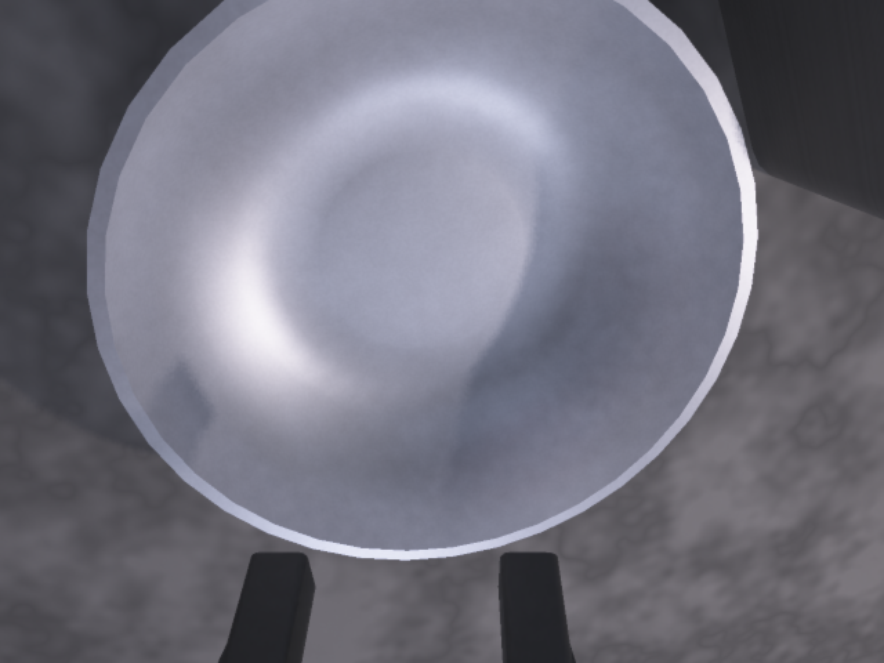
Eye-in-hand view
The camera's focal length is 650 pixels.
- Moving forward 160 millimeters along where it's aimed, does the hand stay short of the bowl at [420, 263]?
- no
- how much left or right till im lined up with point [326, 500]
Report lengths in millimetres.
- 23 millimeters left.
- Point [814, 173] closer than 300 millimeters to the fingertips?
- yes
- Where along the depth axis is point [326, 500], counting from the camera, in millimetres?
- It's 159 millimeters away.
- How far does the hand have to reach forward to get level with point [678, 531], in millimetres?
- Roughly 72 millimeters ahead of the tips.
- For alignment with point [678, 531], would you move the gripper left or right?
- right
